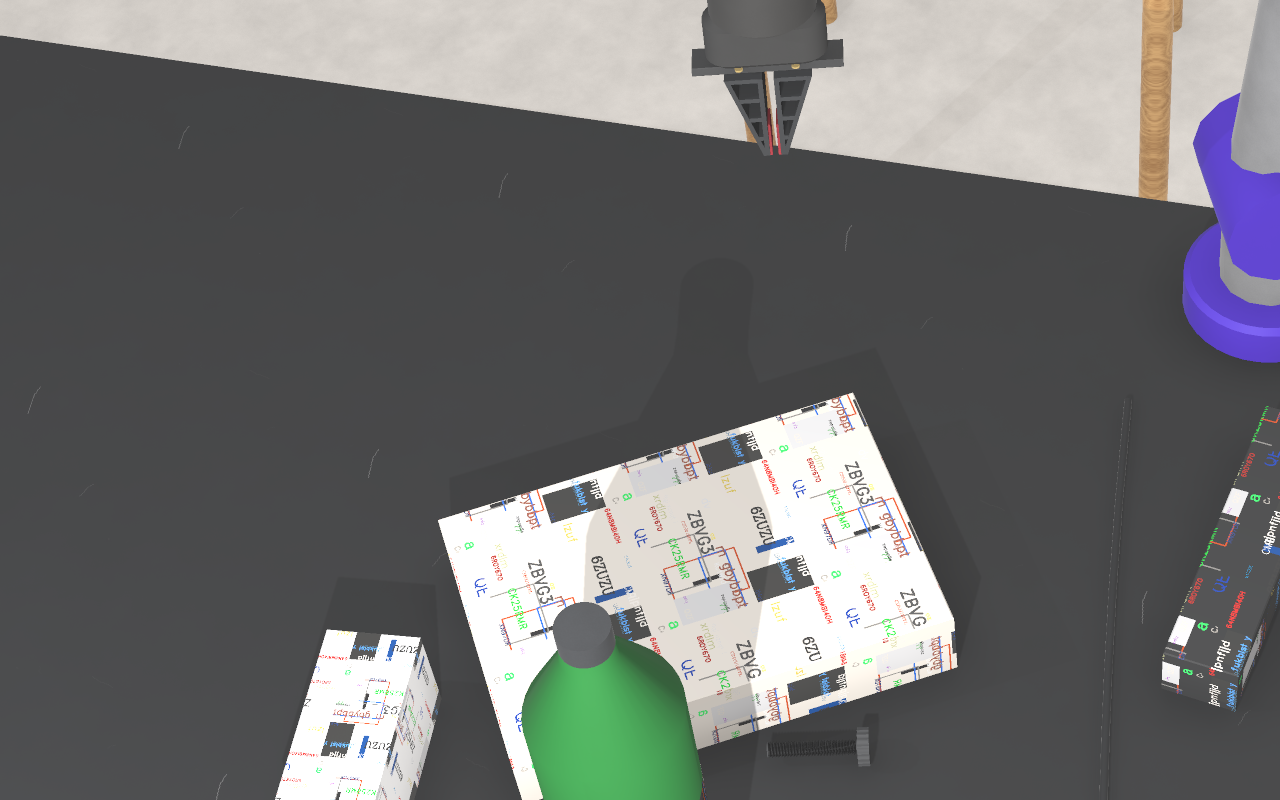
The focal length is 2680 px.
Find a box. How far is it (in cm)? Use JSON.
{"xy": [715, 575], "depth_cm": 167.9}
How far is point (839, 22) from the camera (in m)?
3.009
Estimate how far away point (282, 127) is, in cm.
206.3
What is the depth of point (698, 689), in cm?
162.7
